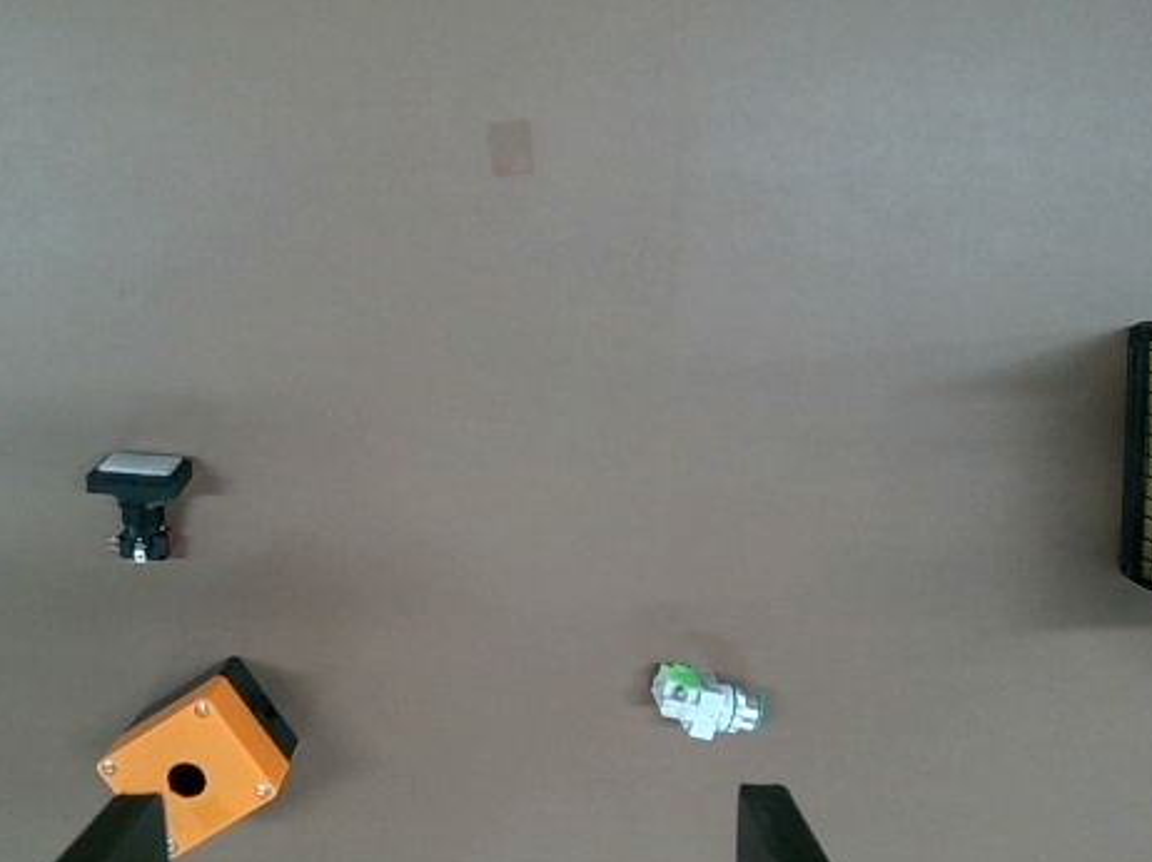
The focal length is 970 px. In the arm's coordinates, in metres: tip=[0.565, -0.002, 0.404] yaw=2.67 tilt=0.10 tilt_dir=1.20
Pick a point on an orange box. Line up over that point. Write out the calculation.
Orange box: pixel (215, 746)
Where the gripper would land: (494, 420)
Offset right in the picture ≈ -0.159 m
Offset up in the picture ≈ -0.171 m
Picture right, in the arm's axes = (cos(yaw), sin(yaw)) = (cos(2.67), sin(2.67)) = (-0.891, 0.454)
Picture up, in the arm's axes = (-sin(yaw), cos(yaw)) = (-0.454, -0.891)
Move = offset right × picture right + offset up × picture up = -0.159 × (-0.891, 0.454) + (-0.171) × (-0.454, -0.891) = (0.219, 0.080) m
Goal = tip + move = (0.565, -0.002) + (0.219, 0.080) = (0.784, 0.078) m
Distance to move = √(0.219² + 0.080²) = 0.233 m
Already lined up (within 0.02 m)? 0.233 ≥ 0.02, so no
